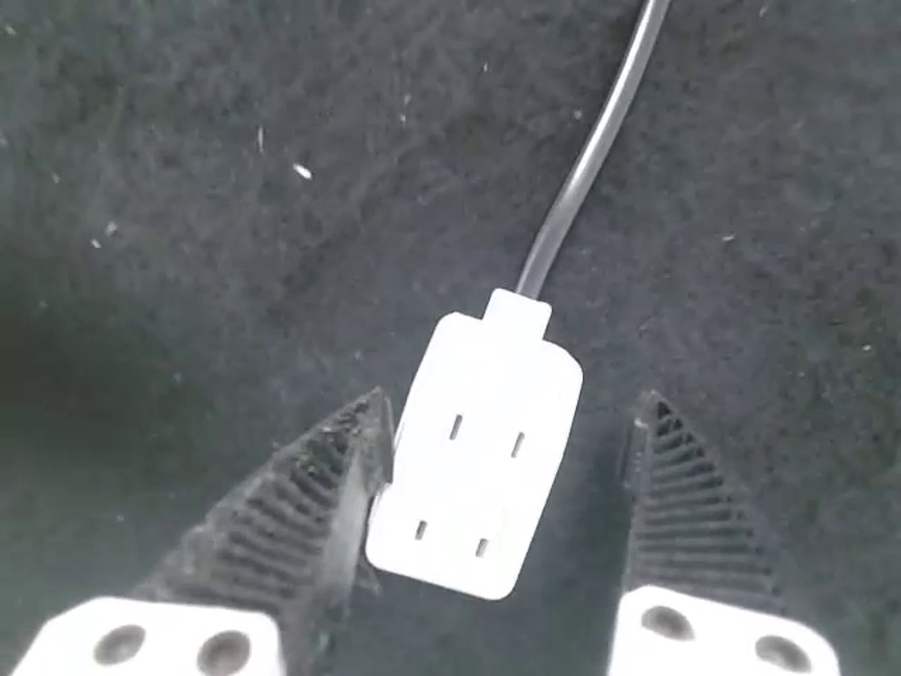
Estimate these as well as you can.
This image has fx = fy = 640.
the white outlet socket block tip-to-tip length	5.4 cm
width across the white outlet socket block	2.9 cm
